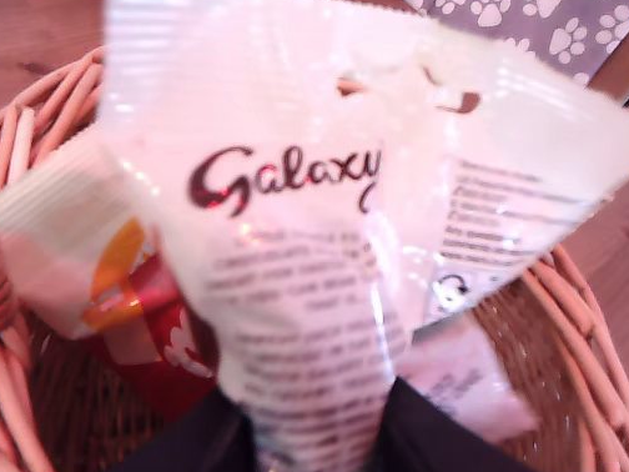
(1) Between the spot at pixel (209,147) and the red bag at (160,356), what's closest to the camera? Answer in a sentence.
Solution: The nearer to the camera, of the spot at pixel (209,147) and the red bag at (160,356), is the spot at pixel (209,147).
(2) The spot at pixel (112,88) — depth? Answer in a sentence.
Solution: Looking through the camera, the spot at pixel (112,88) is about 3.5 in away.
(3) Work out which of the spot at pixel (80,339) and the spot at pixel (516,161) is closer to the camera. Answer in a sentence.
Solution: Between the spot at pixel (80,339) and the spot at pixel (516,161), the one more in the foreground is the spot at pixel (516,161).
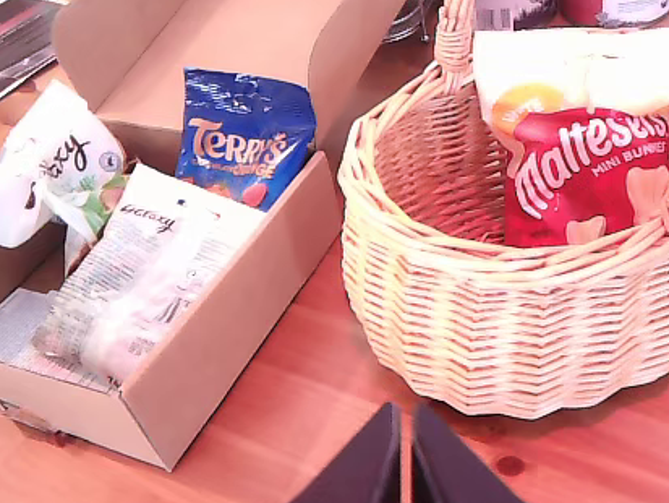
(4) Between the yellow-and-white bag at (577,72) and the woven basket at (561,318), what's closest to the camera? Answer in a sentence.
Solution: The nearer to the camera, of the yellow-and-white bag at (577,72) and the woven basket at (561,318), is the woven basket.
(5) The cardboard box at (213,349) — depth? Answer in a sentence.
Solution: Looking through the camera, the cardboard box at (213,349) is about 15.5 in away.
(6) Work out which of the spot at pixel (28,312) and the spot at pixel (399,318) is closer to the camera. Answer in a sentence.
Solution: Between the spot at pixel (28,312) and the spot at pixel (399,318), the one more in the foreground is the spot at pixel (399,318).
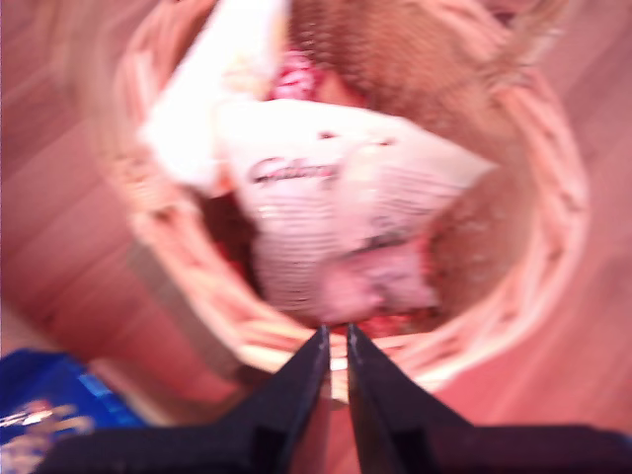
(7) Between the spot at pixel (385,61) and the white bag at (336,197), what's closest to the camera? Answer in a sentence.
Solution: The nearer to the camera, of the spot at pixel (385,61) and the white bag at (336,197), is the white bag at (336,197).
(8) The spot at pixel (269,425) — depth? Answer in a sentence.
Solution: Looking through the camera, the spot at pixel (269,425) is about 3.0 in away.
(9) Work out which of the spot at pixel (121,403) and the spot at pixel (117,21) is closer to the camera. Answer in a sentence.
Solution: Between the spot at pixel (121,403) and the spot at pixel (117,21), the one more in the foreground is the spot at pixel (121,403).
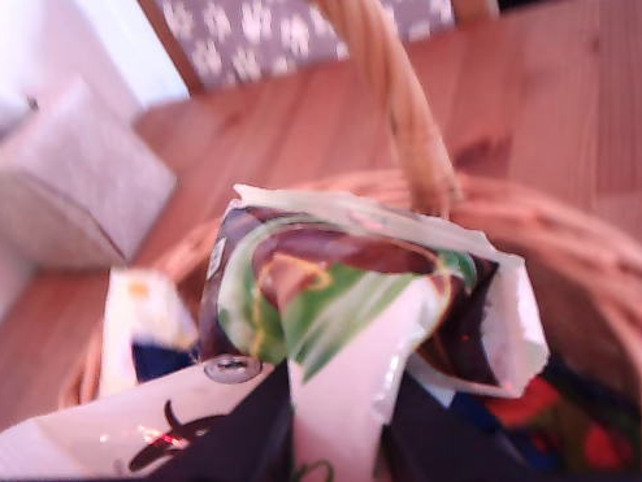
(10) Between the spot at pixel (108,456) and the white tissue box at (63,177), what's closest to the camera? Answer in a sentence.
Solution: The nearer to the camera, of the spot at pixel (108,456) and the white tissue box at (63,177), is the spot at pixel (108,456).
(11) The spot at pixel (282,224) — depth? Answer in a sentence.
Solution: Looking through the camera, the spot at pixel (282,224) is about 5.6 in away.
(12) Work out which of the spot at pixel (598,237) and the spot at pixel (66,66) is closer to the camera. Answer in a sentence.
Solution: Between the spot at pixel (598,237) and the spot at pixel (66,66), the one more in the foreground is the spot at pixel (598,237).
